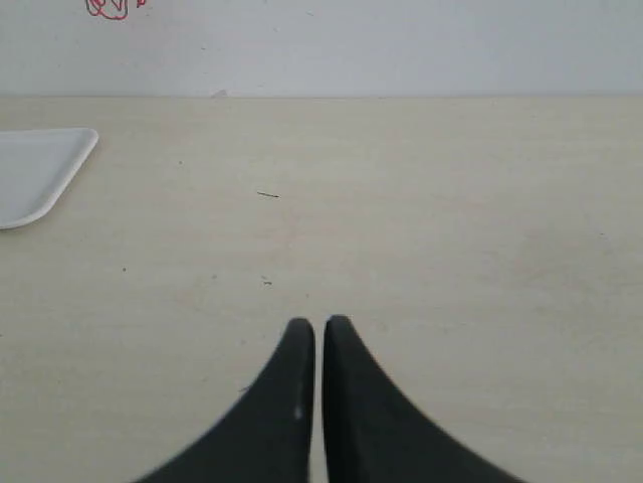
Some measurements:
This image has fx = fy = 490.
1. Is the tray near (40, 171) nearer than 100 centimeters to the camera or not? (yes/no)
yes
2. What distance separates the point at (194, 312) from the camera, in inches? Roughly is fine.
14 inches
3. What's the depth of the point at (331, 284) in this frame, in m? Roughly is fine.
0.36 meters
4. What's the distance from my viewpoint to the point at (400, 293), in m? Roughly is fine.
0.35 meters
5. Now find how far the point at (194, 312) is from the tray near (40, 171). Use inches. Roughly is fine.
11 inches
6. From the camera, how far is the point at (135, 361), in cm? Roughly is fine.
32 centimeters
